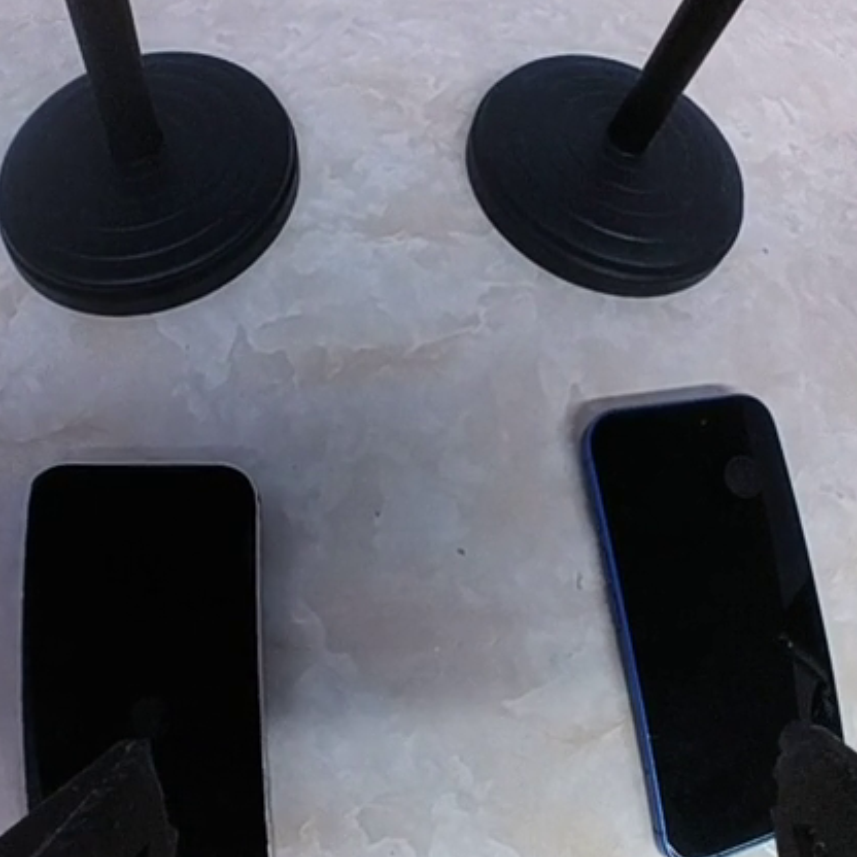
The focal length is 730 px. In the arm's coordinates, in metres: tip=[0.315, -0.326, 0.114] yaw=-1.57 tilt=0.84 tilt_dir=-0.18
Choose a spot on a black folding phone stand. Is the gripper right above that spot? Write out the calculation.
Black folding phone stand: pixel (151, 180)
Where the gripper would land: (395, 740)
Offset right in the image: about -0.086 m
Offset up in the image: about 0.170 m
Image right, in the arm's axes = (cos(yaw), sin(yaw)) = (cos(-1.57), sin(-1.57)) = (0.001, -1.000)
Image up, in the arm's axes = (-sin(yaw), cos(yaw)) = (1.000, 0.001)
Move = offset right * image right + offset up * image up = -0.086 * (0.001, -1.000) + 0.170 * (1.000, 0.001) = (0.170, 0.086) m
New position = tip + move = (0.315, -0.326) + (0.170, 0.086) = (0.485, -0.240) m
Length of the move = sqrt(0.170^2 + 0.086^2) = 0.191 m
Lined up (within 0.02 m)? 0.191 >= 0.02, so no
